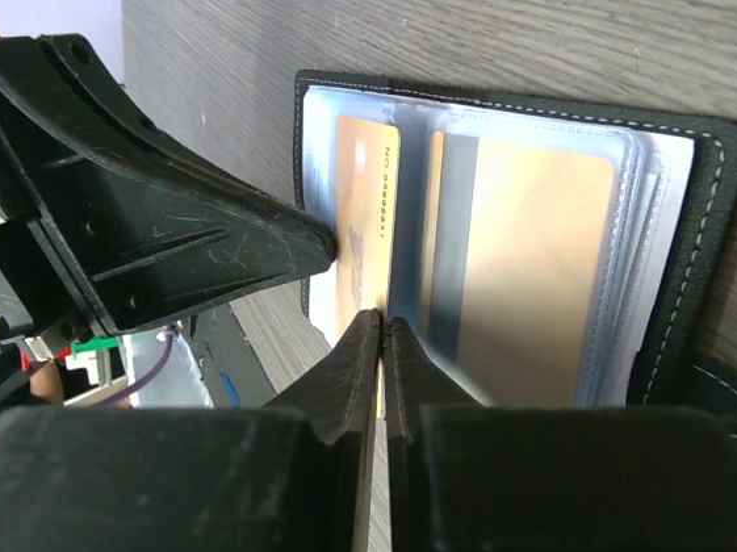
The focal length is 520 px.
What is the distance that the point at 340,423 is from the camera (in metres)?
0.075

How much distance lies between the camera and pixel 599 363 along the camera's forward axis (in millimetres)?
101

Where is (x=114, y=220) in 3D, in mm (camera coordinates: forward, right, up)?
(170, -82, 18)

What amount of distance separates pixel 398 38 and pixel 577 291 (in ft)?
0.317

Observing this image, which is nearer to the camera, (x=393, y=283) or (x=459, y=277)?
(x=459, y=277)

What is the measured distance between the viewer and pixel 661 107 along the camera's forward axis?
0.297 ft

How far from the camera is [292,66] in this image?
21.9cm

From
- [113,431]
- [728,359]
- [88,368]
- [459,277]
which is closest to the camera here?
[113,431]

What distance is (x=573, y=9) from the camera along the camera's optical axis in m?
0.103

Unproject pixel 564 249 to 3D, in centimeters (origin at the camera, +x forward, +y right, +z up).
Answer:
(10.3, 4.0, 0.6)

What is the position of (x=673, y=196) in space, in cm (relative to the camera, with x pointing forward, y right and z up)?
(8.6, 5.3, 1.4)

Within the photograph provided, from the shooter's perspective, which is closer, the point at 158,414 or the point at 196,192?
the point at 158,414

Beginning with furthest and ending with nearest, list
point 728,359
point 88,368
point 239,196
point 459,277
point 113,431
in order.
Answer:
point 88,368 > point 239,196 > point 459,277 > point 728,359 > point 113,431

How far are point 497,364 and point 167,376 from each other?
20.48 inches

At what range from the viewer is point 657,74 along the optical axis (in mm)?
90

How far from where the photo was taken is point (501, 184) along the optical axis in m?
0.114

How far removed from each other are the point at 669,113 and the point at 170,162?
0.149 m

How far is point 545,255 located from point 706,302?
1.21 inches

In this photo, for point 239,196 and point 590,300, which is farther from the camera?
point 239,196

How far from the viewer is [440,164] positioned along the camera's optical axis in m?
0.131

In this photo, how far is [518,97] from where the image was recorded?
115 mm
